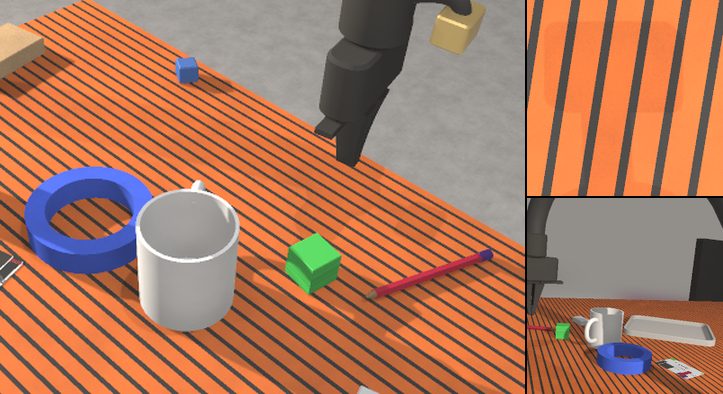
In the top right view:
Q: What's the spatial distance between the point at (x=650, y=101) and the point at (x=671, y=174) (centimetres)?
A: 3.0 centimetres.
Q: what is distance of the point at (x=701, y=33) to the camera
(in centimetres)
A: 20.4 centimetres.
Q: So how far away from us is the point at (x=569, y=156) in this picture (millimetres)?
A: 212 millimetres.
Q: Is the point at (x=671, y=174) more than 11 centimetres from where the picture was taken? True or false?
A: True.
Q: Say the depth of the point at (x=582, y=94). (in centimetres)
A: 21.1 centimetres.
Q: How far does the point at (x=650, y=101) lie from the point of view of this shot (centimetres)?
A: 20.7 centimetres.
